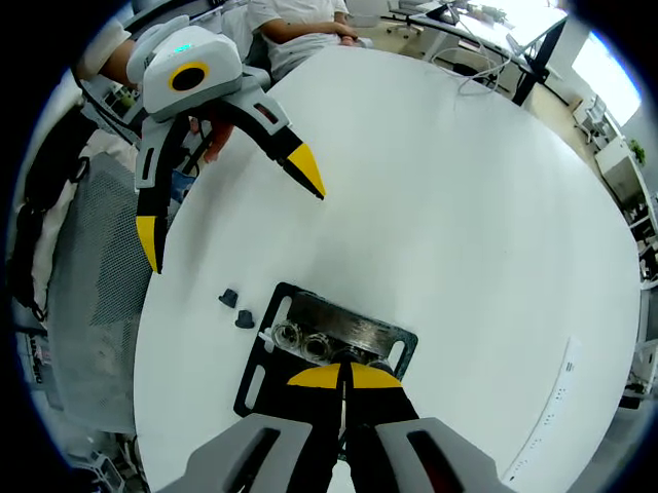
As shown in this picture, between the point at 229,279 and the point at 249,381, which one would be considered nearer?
the point at 249,381

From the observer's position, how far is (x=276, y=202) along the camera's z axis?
8.80 inches

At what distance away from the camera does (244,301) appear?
201mm

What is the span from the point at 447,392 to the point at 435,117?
1.162ft

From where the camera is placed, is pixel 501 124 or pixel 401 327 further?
pixel 501 124

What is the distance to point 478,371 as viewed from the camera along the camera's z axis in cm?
17.2

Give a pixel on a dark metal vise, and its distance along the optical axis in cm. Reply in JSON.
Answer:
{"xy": [350, 324], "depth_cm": 15.2}

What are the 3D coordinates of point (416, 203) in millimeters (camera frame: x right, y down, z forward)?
(83, -60, 215)

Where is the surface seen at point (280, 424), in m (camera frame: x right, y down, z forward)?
(-0.018, 0.051, 0.052)

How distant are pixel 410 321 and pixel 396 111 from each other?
0.277m

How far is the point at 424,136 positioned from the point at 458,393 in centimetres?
31.0

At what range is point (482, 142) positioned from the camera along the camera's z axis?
23.5 cm

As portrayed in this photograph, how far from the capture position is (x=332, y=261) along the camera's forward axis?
0.206 metres

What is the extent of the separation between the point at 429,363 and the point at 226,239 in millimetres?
245

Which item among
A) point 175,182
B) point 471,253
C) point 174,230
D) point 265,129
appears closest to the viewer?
point 265,129

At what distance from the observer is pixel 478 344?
17.9 centimetres

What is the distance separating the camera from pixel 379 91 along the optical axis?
0.865 ft

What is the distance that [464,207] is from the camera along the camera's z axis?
0.212m
